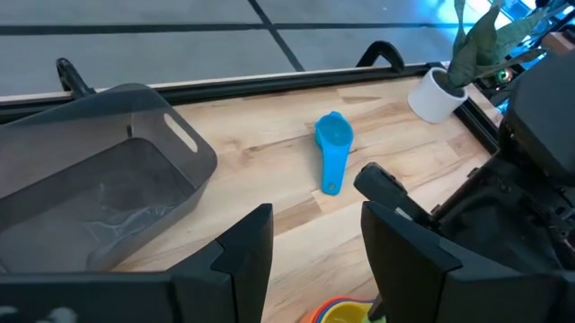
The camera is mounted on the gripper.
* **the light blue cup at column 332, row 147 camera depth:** 44.4 centimeters.
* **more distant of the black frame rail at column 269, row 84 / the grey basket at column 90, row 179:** The black frame rail.
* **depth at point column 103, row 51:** 135.3 centimeters.
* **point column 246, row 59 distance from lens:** 171.2 centimeters.
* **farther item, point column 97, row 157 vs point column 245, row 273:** Point column 97, row 157.
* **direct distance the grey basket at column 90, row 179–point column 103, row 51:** 134.5 centimeters.
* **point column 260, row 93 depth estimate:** 49.9 centimeters.
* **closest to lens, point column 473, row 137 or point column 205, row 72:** Point column 473, row 137.
